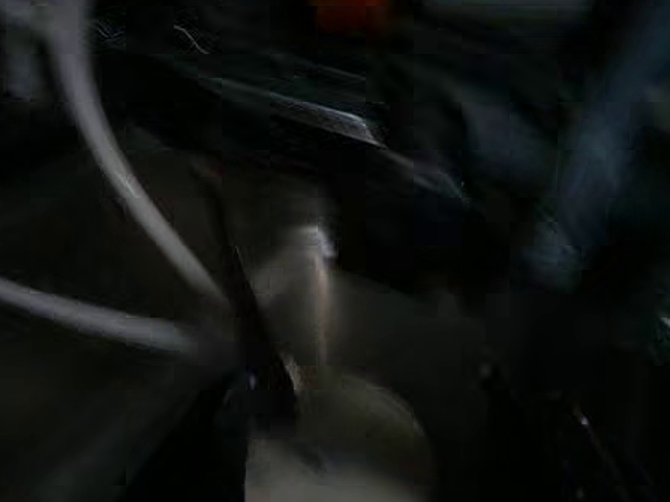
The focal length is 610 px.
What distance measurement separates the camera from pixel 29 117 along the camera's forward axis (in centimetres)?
42.3

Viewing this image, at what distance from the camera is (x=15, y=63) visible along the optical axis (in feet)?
1.342

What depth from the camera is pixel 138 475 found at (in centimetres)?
7.9

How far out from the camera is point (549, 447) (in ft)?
0.266
